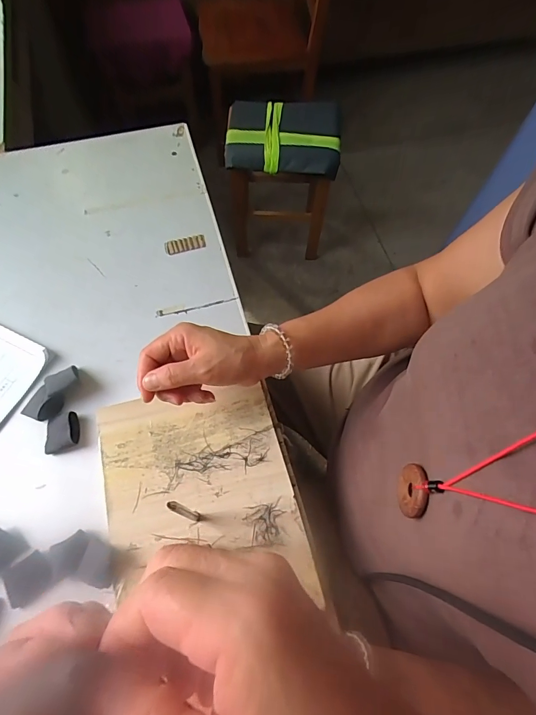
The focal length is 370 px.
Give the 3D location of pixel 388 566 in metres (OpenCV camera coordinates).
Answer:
(0.103, 0.180, 0.318)

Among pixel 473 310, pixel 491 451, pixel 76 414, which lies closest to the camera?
pixel 491 451

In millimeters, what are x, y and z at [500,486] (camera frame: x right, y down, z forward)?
(134, 74, 213)

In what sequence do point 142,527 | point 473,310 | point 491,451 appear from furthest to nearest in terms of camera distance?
point 142,527 → point 473,310 → point 491,451

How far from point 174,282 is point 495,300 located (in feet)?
1.285

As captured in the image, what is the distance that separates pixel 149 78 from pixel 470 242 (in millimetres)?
1368

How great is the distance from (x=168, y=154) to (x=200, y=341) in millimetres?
429

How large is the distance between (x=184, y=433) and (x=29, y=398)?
19.3 centimetres

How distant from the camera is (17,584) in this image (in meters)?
0.361

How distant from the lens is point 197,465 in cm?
39.4

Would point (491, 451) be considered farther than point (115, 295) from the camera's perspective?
No

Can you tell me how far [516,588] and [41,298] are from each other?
22.08 inches

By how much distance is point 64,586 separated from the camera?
0.352m

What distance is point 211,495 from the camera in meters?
0.382

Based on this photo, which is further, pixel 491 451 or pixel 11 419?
pixel 11 419

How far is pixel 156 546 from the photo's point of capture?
361 mm

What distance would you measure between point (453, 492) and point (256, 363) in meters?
0.187

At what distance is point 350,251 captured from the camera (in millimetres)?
1416

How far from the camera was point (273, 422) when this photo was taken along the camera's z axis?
419 mm

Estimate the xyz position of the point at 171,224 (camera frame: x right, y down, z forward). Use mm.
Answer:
(-144, -198, 553)

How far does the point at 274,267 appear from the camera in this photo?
4.739 feet

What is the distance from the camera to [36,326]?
47.2 centimetres
